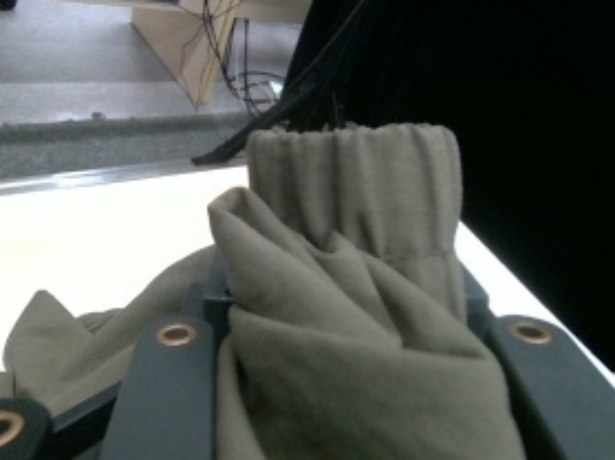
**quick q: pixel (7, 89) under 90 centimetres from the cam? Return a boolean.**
False

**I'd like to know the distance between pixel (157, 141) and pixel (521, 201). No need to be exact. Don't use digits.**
One hundred four centimetres

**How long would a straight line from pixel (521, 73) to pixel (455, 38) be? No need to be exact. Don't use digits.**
Twenty-three centimetres

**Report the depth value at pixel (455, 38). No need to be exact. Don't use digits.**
One hundred thirty-three centimetres

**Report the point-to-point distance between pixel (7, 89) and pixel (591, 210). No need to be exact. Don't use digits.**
One hundred fifty-eight centimetres

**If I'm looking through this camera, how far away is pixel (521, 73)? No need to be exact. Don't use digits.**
One hundred nineteen centimetres

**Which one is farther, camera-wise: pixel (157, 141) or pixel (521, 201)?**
Pixel (157, 141)

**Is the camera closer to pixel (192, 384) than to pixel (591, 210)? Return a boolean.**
True

